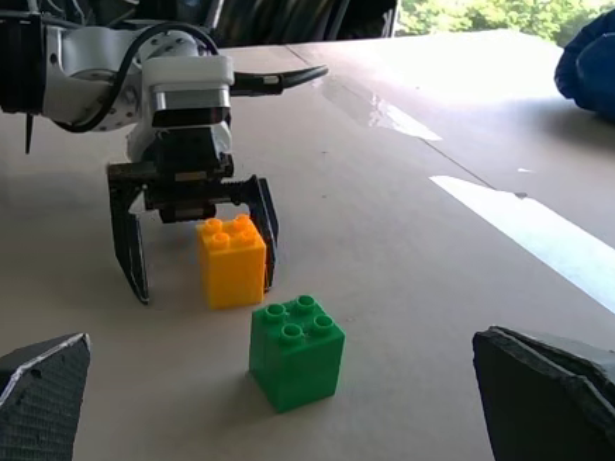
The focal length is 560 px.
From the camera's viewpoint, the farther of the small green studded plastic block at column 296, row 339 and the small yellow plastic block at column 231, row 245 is the small yellow plastic block.
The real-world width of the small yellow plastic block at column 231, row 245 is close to 33 mm.
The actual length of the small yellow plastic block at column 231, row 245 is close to 47 mm.
